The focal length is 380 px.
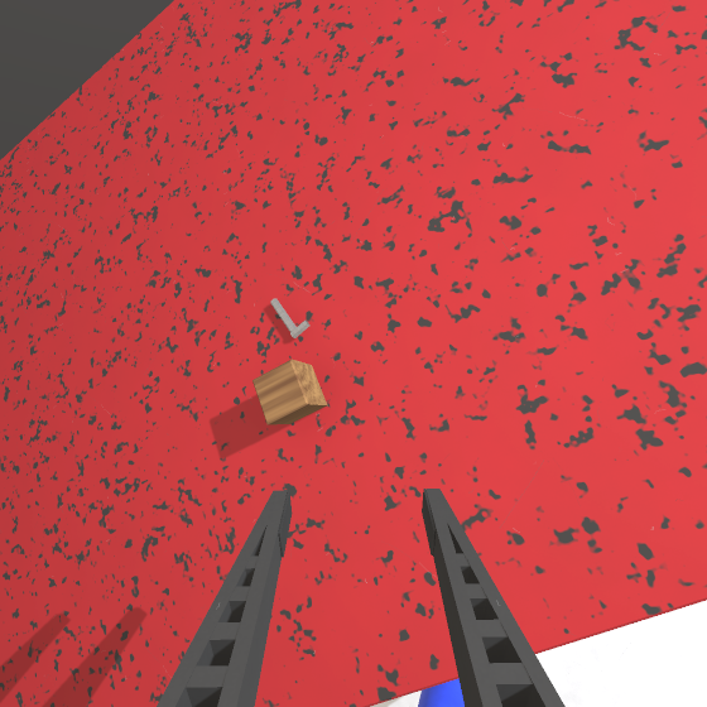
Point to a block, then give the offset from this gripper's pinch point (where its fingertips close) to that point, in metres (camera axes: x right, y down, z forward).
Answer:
(289, 393), offset (-0.041, -0.019, 0.123)

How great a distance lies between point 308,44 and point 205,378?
0.951 ft

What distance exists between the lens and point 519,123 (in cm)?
24.5

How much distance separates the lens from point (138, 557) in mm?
290

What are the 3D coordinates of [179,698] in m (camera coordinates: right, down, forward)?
(-0.029, 0.058, 0.063)

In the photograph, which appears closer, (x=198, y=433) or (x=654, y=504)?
(x=654, y=504)

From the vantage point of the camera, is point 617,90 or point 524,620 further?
point 617,90

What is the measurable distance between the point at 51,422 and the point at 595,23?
0.522m

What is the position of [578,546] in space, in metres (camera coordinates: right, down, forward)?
(0.119, 0.102, 0.198)

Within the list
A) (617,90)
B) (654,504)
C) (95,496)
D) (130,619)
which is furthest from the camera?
(95,496)

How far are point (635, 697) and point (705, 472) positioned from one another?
899 millimetres

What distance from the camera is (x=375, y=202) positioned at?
0.270 metres

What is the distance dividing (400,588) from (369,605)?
2.3 centimetres

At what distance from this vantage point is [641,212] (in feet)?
0.699

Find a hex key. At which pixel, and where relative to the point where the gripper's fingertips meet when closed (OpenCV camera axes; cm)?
[288, 320], offset (-4.8, -6.8, 16.2)

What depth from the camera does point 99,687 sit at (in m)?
0.283

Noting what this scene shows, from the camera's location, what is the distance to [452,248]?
0.808 feet

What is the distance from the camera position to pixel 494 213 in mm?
241

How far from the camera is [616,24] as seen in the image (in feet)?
0.768
